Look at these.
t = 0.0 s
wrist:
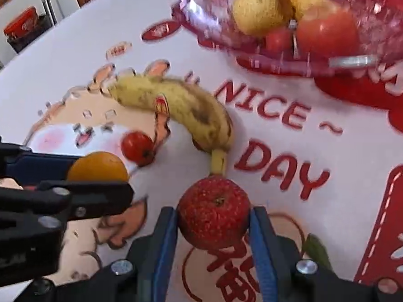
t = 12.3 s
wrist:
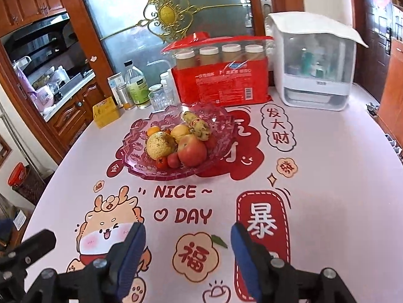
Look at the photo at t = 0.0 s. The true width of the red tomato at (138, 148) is 31 mm.
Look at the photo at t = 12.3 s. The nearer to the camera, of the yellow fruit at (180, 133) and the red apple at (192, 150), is the red apple.
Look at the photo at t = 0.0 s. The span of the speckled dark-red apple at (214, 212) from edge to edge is 31 mm.
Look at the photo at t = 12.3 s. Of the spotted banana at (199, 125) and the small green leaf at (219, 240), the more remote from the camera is the spotted banana.
